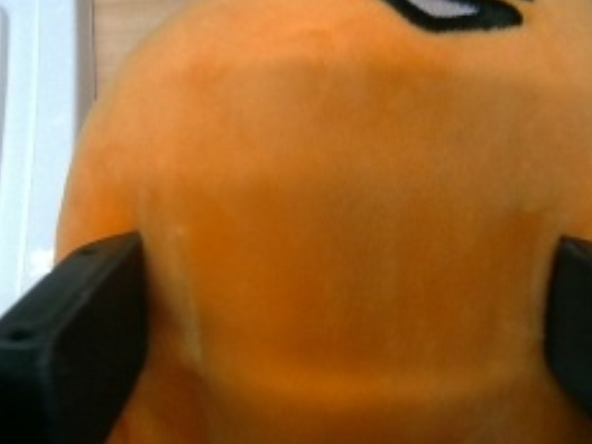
<question>What distance is there between the plush seen at x=363, y=259 and the spot at pixel x=401, y=3? Reply in plain English.</question>
<answer>Straight-line distance, the plush seen at x=363, y=259 to the spot at pixel x=401, y=3: 0.047 m.</answer>
<question>in the picture how much farther away the spot at pixel x=16, y=215 is than the spot at pixel x=435, y=429
Answer in a sentence.</question>
<answer>The range offset of the spot at pixel x=16, y=215 beyond the spot at pixel x=435, y=429 is 0.116 m.</answer>
<question>How long would a straight line from the spot at pixel x=304, y=361 to the spot at pixel x=458, y=220 be? Answer in a sentence.</question>
<answer>Going straight from the spot at pixel x=304, y=361 to the spot at pixel x=458, y=220 covers 0.034 m.</answer>
<question>Camera distance of the plush seen at x=363, y=259? Answer in a sentence.</question>
<answer>The depth of the plush seen at x=363, y=259 is 0.091 m.</answer>
<question>Determine whether the spot at pixel x=401, y=3 is located at a distance greater than 0.2 m from the camera.</question>
<answer>no</answer>
<question>In this picture, how far from the camera is the spot at pixel x=350, y=37? Answer in a sentence.</question>
<answer>In camera coordinates, the spot at pixel x=350, y=37 has a depth of 0.097 m.</answer>
<question>Find the distance between the spot at pixel x=241, y=172 and the spot at pixel x=435, y=429. Answer in a sentence.</question>
<answer>The 3D distance between the spot at pixel x=241, y=172 and the spot at pixel x=435, y=429 comes to 0.054 m.</answer>
